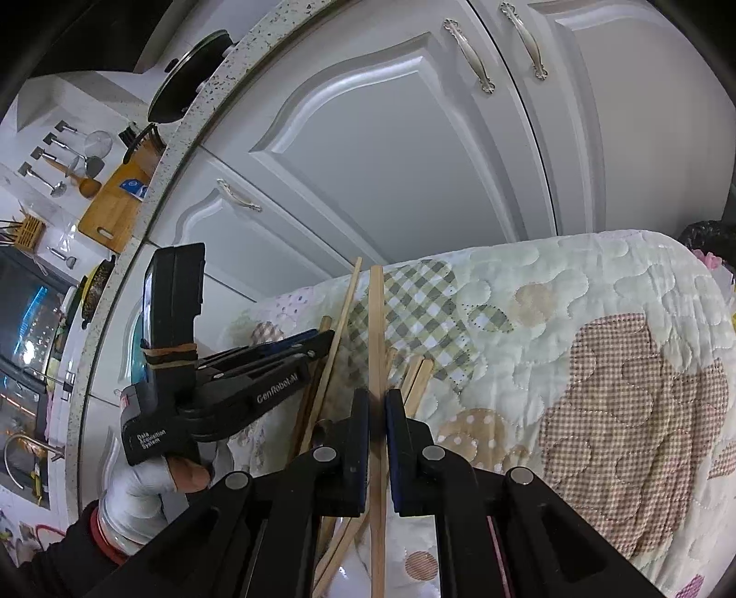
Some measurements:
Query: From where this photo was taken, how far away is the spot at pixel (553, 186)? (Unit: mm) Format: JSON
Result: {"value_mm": 330}
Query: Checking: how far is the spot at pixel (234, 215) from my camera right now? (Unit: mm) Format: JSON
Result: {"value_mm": 510}
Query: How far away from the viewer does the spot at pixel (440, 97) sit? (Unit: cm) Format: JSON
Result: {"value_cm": 25.3}
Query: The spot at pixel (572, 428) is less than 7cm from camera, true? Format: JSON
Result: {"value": false}
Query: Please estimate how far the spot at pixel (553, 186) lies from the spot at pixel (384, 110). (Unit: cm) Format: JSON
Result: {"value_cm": 27.4}
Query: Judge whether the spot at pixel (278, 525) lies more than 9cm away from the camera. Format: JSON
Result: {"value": false}
